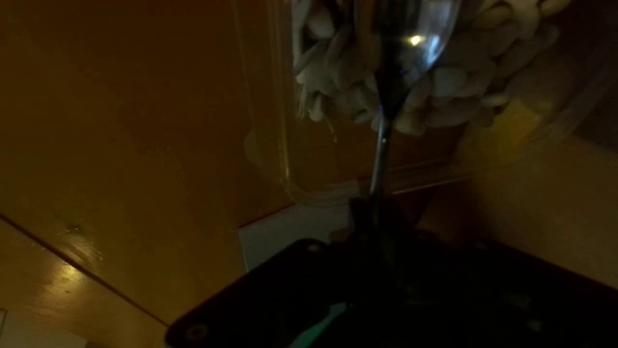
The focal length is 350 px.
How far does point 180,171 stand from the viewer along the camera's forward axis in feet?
0.722

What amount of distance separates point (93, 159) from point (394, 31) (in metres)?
0.168

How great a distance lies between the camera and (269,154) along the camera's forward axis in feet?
0.751

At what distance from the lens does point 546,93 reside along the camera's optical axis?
176mm

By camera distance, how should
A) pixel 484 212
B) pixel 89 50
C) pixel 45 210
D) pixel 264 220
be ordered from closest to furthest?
pixel 89 50
pixel 45 210
pixel 484 212
pixel 264 220

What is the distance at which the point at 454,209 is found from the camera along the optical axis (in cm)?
29.4

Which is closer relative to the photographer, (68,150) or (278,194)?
(68,150)

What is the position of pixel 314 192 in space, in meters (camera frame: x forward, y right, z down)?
(0.276, 0.003, 0.013)

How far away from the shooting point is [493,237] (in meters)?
0.255

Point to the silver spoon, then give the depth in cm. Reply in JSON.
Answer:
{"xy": [387, 106], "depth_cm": 13.8}

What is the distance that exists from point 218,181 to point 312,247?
136 millimetres

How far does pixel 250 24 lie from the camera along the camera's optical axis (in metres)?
0.154

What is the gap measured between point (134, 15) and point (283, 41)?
0.201 feet

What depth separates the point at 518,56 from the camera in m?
0.156

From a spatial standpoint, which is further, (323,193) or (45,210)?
(323,193)

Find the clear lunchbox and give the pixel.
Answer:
(283, 157)

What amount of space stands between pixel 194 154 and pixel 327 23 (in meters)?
0.114

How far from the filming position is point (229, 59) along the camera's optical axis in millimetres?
165

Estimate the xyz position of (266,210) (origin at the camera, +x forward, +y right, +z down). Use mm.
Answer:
(285, -36, 28)
